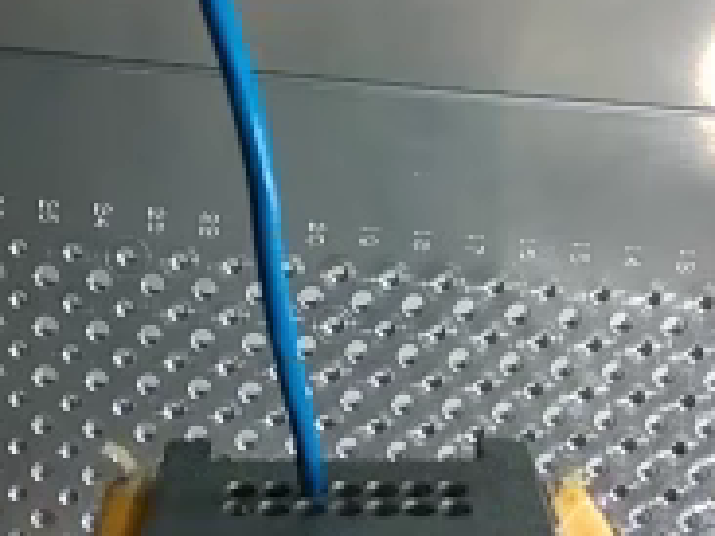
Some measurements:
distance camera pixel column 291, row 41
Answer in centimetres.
Around 42.6 cm.

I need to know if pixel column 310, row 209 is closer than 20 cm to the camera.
No.

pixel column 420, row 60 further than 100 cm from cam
No.

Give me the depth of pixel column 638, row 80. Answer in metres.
Around 0.432 m.

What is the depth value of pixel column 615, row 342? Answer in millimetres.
Around 455 mm.

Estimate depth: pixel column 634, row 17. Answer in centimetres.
Around 42.7 cm.

